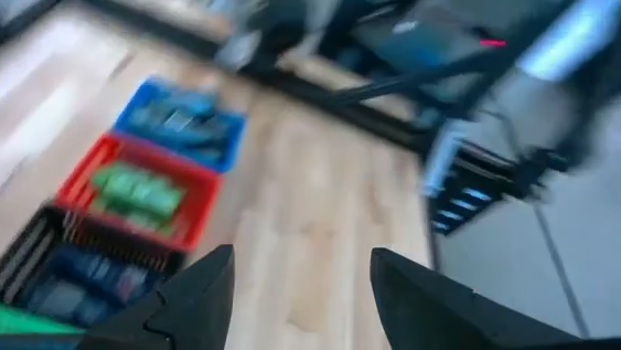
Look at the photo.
Looking at the image, how far left or right of the fingertips is the black basket near (59,227)?

Left 238 millimeters.

how far do I still have to push forward to be even with the black basket near (59,227)

249 millimeters.

how far do the fingers have to go forward to get to the red basket near (115,149)

328 millimeters.

For alignment with the red basket near (115,149), what lateral step should the arm take?

Left 200 millimeters.

